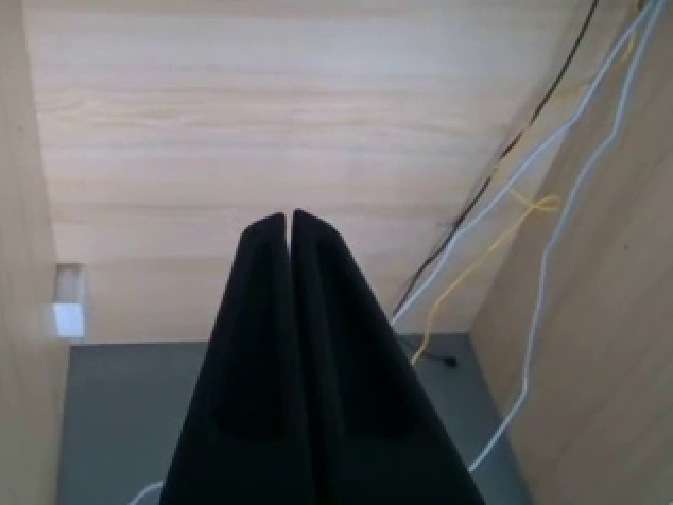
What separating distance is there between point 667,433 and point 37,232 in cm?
79.2

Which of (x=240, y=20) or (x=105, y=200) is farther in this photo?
(x=105, y=200)

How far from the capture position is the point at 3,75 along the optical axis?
0.65 metres

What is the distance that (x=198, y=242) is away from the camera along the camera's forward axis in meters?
1.05

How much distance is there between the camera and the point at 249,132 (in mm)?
932

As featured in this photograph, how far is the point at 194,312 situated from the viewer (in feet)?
3.81

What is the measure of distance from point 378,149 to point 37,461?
24.04 inches

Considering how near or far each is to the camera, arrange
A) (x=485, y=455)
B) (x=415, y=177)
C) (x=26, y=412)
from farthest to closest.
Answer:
(x=485, y=455), (x=415, y=177), (x=26, y=412)

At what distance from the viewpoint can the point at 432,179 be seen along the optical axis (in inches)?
42.01

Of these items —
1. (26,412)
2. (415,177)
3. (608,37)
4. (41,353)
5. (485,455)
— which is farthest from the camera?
(485,455)

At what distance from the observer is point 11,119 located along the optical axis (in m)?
0.68

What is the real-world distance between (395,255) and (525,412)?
1.024ft

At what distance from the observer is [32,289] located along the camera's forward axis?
0.81 m

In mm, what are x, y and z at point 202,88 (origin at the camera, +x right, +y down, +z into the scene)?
(-169, -204, 868)

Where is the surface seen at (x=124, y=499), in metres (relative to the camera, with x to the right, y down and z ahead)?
(-0.314, 0.365, 1.003)

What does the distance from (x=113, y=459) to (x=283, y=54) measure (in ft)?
2.11

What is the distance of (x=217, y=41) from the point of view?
0.83m

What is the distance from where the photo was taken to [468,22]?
2.935 ft

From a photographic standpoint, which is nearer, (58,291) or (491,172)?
(58,291)

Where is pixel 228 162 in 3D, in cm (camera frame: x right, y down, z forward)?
(-15.1, -12.2, 95.8)

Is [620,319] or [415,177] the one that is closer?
[620,319]

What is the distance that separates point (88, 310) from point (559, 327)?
0.71 m

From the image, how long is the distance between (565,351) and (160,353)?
0.63m
